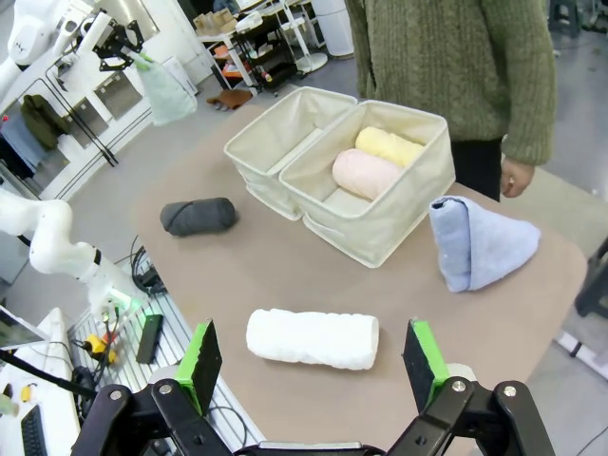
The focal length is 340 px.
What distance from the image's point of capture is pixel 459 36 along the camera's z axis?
49.9 centimetres

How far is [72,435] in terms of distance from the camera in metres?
0.70

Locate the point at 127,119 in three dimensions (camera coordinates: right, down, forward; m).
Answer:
(-2.257, -1.493, 3.826)

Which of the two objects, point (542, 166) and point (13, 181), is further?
point (13, 181)

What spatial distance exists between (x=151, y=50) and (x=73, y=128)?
53.69 inches

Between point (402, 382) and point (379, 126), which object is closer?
point (402, 382)

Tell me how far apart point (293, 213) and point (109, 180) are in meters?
3.50

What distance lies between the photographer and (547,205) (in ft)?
4.63

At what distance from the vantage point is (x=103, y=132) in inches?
144.94

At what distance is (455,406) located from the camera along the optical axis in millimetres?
83

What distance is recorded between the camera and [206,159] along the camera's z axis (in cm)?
106.5

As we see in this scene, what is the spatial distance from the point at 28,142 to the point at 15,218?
368.5 cm

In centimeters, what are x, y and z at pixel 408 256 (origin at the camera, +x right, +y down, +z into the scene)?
(18.9, 3.8, 60.3)

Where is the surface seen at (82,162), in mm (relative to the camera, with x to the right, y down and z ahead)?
(-2812, -926, 3657)

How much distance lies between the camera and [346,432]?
1.515 ft

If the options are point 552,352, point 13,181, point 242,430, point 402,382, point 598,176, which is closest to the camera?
point 402,382

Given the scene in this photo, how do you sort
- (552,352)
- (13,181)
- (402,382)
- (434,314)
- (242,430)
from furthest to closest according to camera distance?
(13,181)
(552,352)
(242,430)
(434,314)
(402,382)

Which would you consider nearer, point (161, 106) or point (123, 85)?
point (161, 106)

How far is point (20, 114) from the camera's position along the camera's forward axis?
111.57 inches

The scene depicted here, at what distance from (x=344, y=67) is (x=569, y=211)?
2443 mm

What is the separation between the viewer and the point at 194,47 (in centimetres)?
389.3

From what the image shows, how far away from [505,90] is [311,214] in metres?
0.45

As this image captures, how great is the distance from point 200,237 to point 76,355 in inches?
26.33
